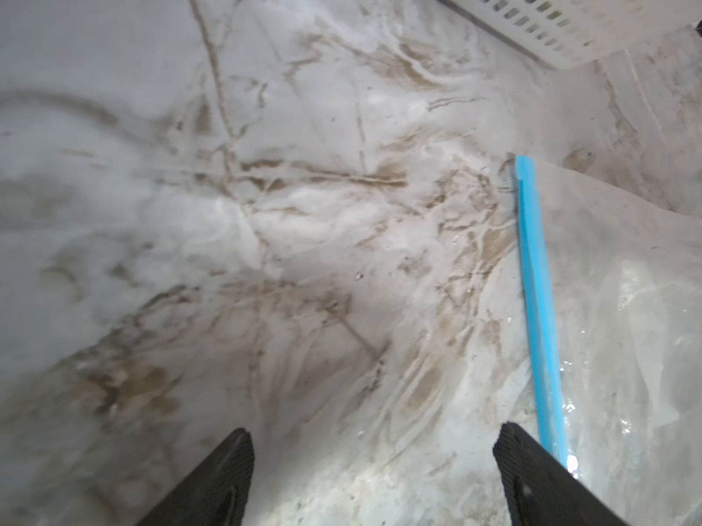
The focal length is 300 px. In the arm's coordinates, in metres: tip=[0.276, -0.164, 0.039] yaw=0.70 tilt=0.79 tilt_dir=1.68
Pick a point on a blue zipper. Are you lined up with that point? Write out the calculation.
Blue zipper: pixel (534, 282)
Where the gripper would land if lowered vertically: (334, 421)
Gap right in the image ≈ 0.128 m
Gap up in the image ≈ 0.062 m
Image right, in the arm's axes = (cos(yaw), sin(yaw)) = (cos(0.70), sin(0.70)) = (0.765, 0.644)
Image up, in the arm's axes = (-sin(yaw), cos(yaw)) = (-0.644, 0.765)
Move = gap right × image right + gap up × image up = 0.128 × (0.765, 0.644) + 0.062 × (-0.644, 0.765) = (0.058, 0.130) m
Target = tip + move = (0.276, -0.164) + (0.058, 0.130) = (0.334, -0.034) m
Length of the move = √(0.058² + 0.130²) = 0.142 m
Lined up (within 0.02 m)? 0.142 ≥ 0.02, so no
